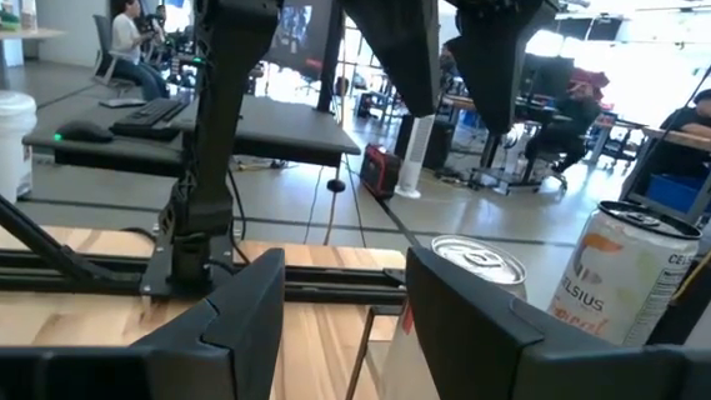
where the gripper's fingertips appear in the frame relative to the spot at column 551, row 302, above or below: Above.
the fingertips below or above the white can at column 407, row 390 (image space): Above.
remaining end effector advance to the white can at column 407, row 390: 96 mm.
